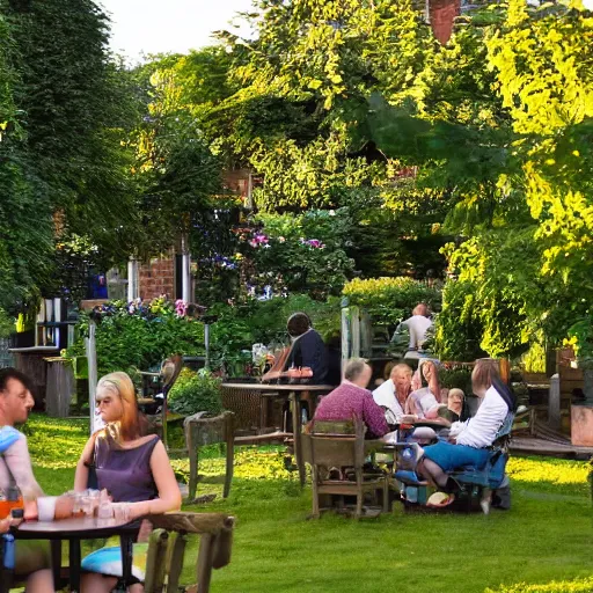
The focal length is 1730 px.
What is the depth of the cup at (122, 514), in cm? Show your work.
Endpoints: (121, 502), (121, 523)
Real size ≈ 8.9 cm
Apparent size = 523 - 502 = 21 px
Distance = focal length · real size / apparent size = 1730 · 8.9 / 21 = 733.2 cm
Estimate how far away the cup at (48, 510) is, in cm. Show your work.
Endpoints: (47, 496), (47, 521)
Real size ≈ 10.9 cm
Apparent size = 521 - 496 = 25 px
Distance = focal length · real size / apparent size = 1730 · 10.9 / 25 = 754.3 cm
